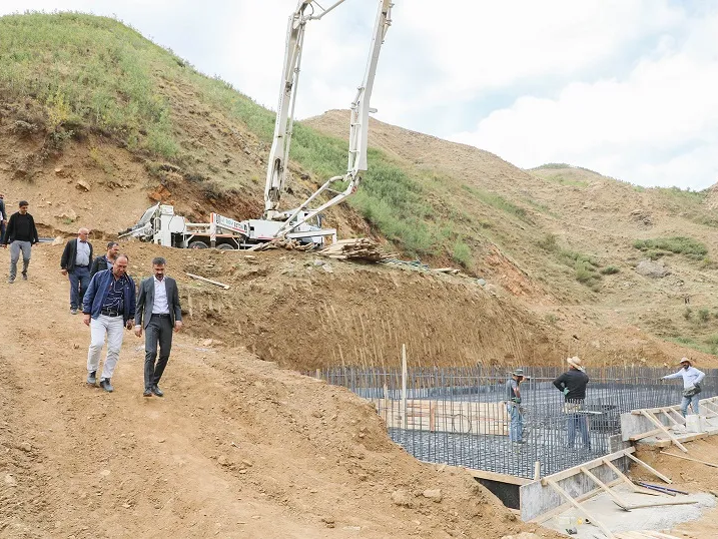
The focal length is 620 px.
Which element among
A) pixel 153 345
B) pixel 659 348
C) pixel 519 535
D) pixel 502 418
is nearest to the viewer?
pixel 519 535

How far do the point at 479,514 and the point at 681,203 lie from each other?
186ft

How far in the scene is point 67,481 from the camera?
507 cm

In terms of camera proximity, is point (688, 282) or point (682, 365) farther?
point (688, 282)

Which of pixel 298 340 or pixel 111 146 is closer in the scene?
pixel 298 340

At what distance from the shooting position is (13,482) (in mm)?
4784

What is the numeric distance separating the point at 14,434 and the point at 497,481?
5.34 meters

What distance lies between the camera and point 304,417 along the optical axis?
279 inches

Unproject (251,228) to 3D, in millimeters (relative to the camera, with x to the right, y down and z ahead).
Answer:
(-2985, -1129, 17257)

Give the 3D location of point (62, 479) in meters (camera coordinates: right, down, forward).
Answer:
(-2.44, 1.73, 5.07)

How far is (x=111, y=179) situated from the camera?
1996cm

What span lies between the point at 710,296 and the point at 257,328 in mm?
29403

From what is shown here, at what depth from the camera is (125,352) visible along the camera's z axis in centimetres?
835

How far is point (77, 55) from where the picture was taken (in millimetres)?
24381

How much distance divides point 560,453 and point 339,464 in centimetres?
457

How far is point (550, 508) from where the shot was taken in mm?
7657

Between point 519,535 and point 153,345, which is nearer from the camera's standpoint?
point 519,535

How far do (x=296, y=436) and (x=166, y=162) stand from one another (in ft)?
55.3

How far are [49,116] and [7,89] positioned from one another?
209cm

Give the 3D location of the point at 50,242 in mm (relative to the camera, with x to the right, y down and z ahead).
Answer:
(-7257, -624, 14494)

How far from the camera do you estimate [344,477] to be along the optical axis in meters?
6.04

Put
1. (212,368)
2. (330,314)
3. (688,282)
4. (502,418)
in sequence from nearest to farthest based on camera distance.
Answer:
1. (212,368)
2. (502,418)
3. (330,314)
4. (688,282)

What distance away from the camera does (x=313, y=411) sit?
7257mm
